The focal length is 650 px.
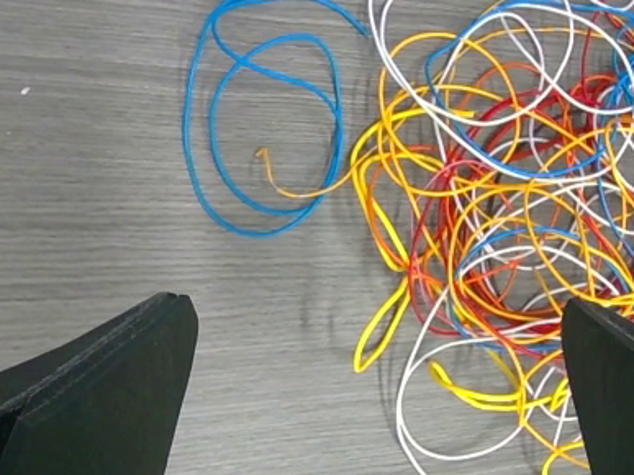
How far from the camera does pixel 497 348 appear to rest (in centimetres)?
32.3

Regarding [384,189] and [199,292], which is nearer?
[199,292]

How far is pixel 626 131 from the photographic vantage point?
324mm

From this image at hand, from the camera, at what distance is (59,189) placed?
0.284 meters

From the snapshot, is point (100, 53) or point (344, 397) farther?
point (344, 397)

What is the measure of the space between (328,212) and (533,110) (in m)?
0.119

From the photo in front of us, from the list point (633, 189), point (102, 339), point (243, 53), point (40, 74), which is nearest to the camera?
point (102, 339)

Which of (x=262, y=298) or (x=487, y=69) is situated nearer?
(x=262, y=298)

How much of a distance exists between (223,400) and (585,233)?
0.695ft

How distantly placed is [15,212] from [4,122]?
37mm

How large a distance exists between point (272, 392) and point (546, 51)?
23.2 cm

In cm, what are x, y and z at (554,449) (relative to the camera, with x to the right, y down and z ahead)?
(12.5, 11.2, 32.6)

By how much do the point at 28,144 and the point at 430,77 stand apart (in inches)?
7.37

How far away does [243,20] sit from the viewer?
301mm

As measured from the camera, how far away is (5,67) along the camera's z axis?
0.277 meters

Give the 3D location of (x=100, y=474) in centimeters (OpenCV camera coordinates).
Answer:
(-3.4, 3.7, 10.5)

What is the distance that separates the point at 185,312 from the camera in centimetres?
14.8

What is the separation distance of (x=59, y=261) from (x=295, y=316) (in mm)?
106

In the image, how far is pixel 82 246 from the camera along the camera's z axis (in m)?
0.287

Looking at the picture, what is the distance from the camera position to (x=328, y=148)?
313mm

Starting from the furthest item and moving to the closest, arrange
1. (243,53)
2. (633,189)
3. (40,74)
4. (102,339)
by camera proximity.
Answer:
1. (633,189)
2. (243,53)
3. (40,74)
4. (102,339)

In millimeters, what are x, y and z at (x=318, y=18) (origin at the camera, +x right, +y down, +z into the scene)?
(1, -105, 310)

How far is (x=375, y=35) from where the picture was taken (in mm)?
305
